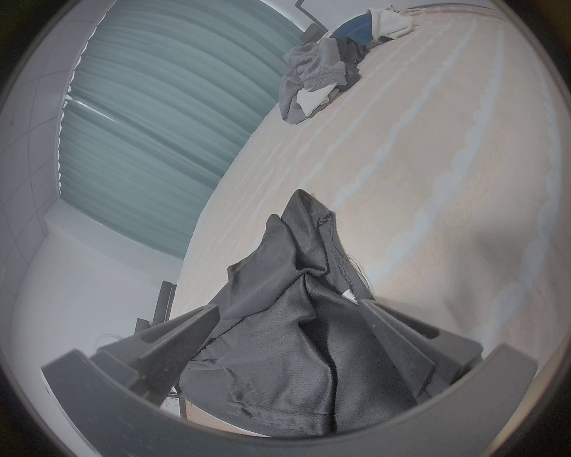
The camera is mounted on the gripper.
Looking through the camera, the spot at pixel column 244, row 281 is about 20 centimetres away.
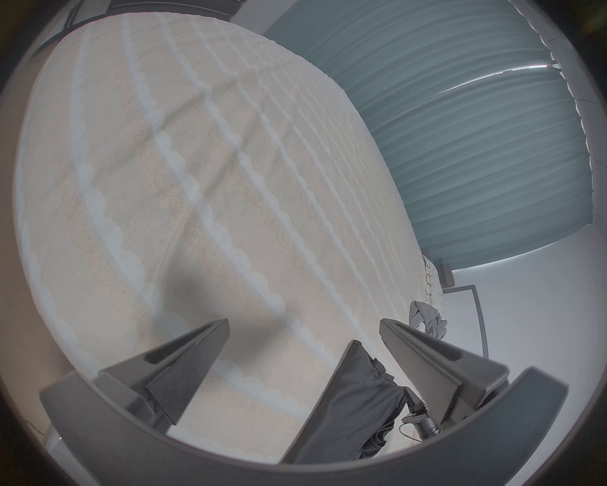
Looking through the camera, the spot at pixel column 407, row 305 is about 53 centimetres away.
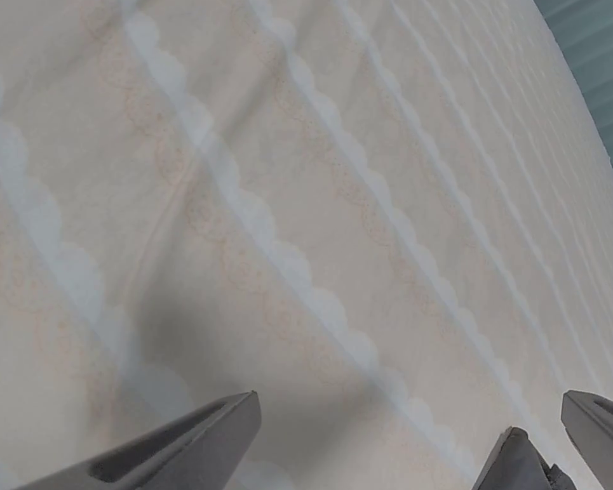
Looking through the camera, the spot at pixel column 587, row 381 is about 30 centimetres away.
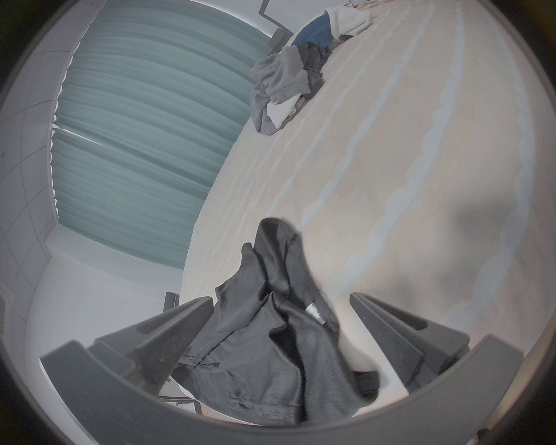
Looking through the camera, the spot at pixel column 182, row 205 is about 164 centimetres away.
